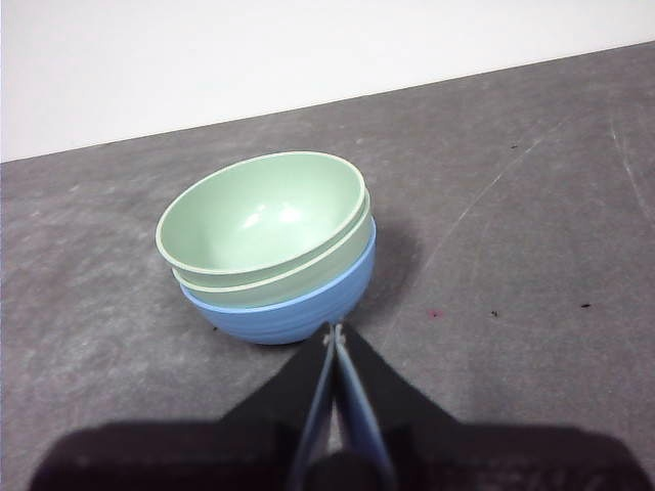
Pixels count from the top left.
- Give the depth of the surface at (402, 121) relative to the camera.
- 60.4 cm.
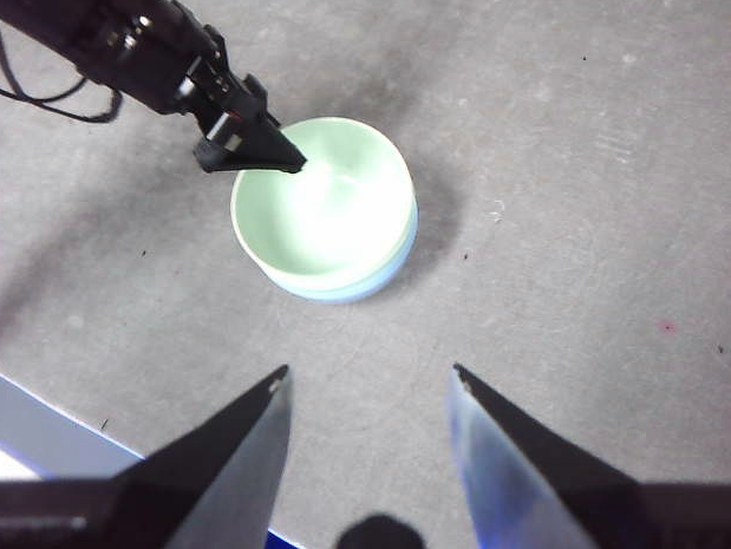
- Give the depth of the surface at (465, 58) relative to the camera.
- 53.6 cm.
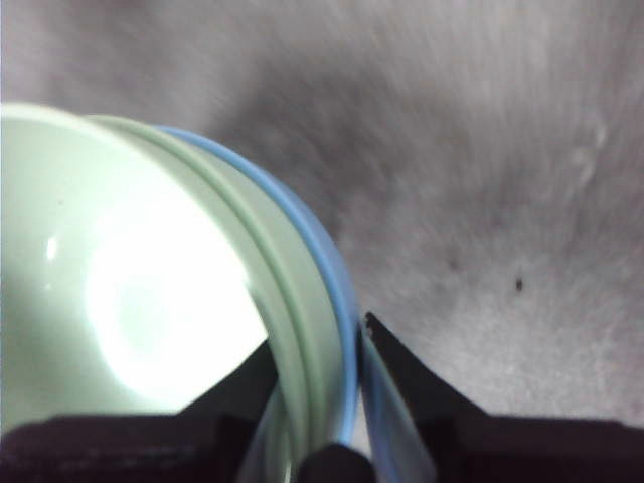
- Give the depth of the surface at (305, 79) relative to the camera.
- 18.8 cm.
